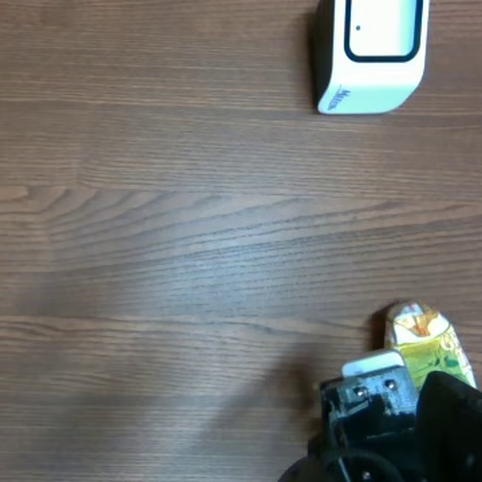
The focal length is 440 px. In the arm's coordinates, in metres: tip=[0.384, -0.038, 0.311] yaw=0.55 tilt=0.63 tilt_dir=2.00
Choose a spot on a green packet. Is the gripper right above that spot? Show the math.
Green packet: pixel (422, 336)
Spot straight below the gripper: (149, 334)
Gap right in the picture ≈ 0.243 m
Gap up in the picture ≈ 0.001 m
Picture right, in the arm's axes = (cos(yaw), sin(yaw)) = (cos(0.55), sin(0.55)) = (0.853, 0.523)
Picture up, in the arm's axes = (-sin(yaw), cos(yaw)) = (-0.523, 0.853)
Move = gap right × picture right + gap up × picture up = 0.243 × (0.853, 0.523) + 0.001 × (-0.523, 0.853) = (0.207, 0.128) m
Goal = tip + move = (0.384, -0.038) + (0.207, 0.128) = (0.591, 0.090) m
Distance to move = √(0.207² + 0.128²) = 0.243 m
Lined up (within 0.02 m)? 0.243 ≥ 0.02, so no
